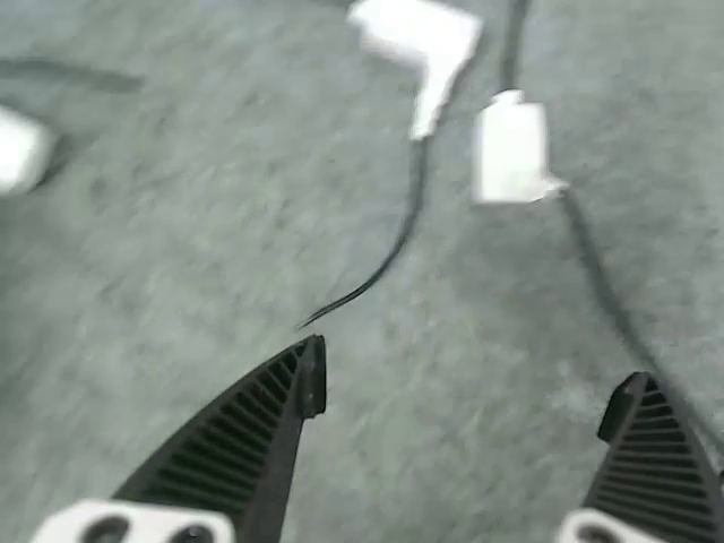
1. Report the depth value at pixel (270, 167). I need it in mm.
About 263 mm.
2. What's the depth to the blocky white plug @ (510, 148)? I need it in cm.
About 26.0 cm.
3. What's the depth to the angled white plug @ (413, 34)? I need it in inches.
About 10.0 in.
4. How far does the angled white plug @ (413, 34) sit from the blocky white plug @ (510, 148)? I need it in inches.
About 2.9 in.
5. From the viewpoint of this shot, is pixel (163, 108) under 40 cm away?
Yes.
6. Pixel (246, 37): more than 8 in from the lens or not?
Yes.
